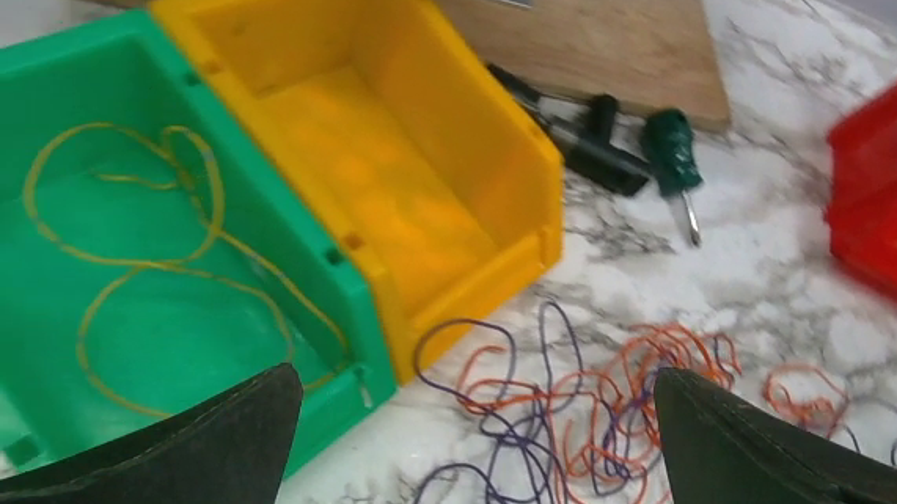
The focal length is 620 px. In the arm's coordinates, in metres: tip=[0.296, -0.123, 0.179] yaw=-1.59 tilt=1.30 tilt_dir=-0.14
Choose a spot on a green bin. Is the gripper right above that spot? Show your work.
Green bin: at (63, 65)
Spot straight below the gripper: (346, 472)
Gap right in the image: about -0.130 m
Gap up in the image: about 0.127 m
Image right, in the arm's axes = (cos(yaw), sin(yaw)) = (cos(-1.59), sin(-1.59)) = (-0.019, -1.000)
Image up, in the arm's axes = (-sin(yaw), cos(yaw)) = (1.000, -0.019)
Move = gap right * image right + gap up * image up = -0.130 * (-0.019, -1.000) + 0.127 * (1.000, -0.019) = (0.129, 0.128) m
Target = tip + move = (0.296, -0.123) + (0.129, 0.128) = (0.425, 0.005) m
Length of the move = sqrt(0.129^2 + 0.128^2) = 0.182 m
Lined up (within 0.02 m)? 0.182 >= 0.02, so no
